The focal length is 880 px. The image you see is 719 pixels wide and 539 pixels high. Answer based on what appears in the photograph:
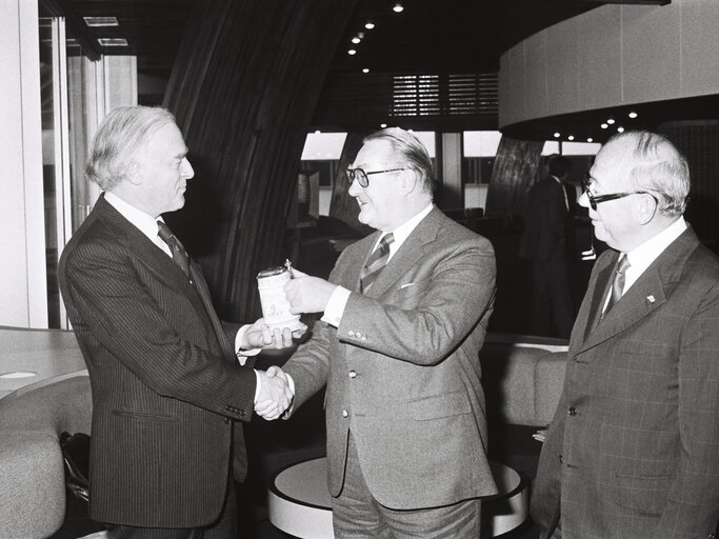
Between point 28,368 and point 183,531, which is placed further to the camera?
point 28,368

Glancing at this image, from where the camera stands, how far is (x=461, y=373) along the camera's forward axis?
2.19 metres

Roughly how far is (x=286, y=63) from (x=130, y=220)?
3377 mm

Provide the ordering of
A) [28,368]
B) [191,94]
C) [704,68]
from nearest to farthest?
[28,368], [191,94], [704,68]

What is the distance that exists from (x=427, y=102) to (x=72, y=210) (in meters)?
11.0

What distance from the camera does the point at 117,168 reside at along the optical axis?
211 centimetres

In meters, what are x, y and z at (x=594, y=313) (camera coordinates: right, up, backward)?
(0.56, -0.10, -2.10)

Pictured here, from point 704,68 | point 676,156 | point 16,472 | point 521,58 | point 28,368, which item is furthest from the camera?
point 521,58

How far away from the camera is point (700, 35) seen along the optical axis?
9.00m

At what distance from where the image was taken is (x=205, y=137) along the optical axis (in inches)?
207

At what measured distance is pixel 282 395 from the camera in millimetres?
2328

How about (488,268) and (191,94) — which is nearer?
(488,268)

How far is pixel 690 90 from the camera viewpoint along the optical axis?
9.18 m

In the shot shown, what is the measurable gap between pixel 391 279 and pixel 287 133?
3.53 metres

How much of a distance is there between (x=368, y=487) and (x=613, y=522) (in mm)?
584

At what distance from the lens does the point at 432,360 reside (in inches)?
82.1

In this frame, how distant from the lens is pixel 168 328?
2088 mm

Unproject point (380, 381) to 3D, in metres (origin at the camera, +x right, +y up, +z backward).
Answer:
(0.05, -0.28, -2.16)

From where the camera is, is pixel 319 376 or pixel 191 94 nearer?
pixel 319 376

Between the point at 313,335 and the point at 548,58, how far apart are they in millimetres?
9896

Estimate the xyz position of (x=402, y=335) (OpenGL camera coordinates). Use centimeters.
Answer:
(10, -15, -204)

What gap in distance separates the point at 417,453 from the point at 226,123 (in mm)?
3586

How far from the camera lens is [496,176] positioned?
75.1 feet
